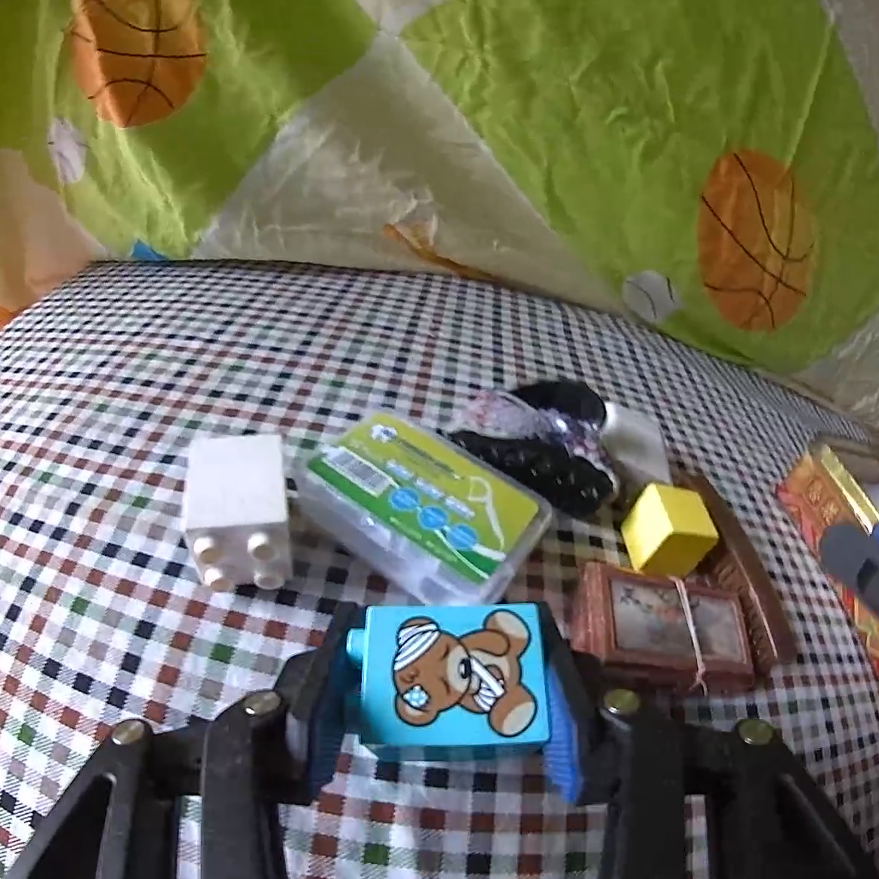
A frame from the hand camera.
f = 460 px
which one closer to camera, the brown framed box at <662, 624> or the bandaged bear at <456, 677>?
The bandaged bear

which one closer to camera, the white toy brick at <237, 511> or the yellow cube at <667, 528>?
The white toy brick

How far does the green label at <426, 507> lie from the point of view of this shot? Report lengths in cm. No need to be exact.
15 centimetres

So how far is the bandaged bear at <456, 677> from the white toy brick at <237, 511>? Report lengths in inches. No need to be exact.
3 inches

